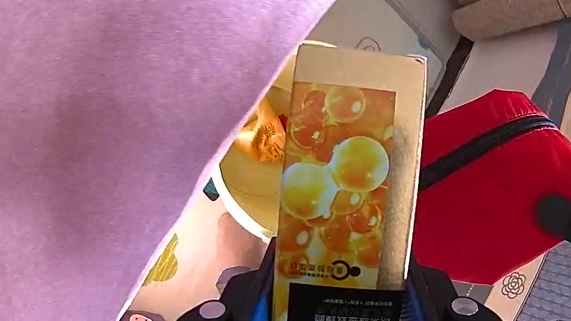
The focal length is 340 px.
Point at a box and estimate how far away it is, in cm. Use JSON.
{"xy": [352, 146], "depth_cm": 10.2}
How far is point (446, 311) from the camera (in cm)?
7.9
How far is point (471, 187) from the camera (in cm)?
16.4
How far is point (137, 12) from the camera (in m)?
0.153
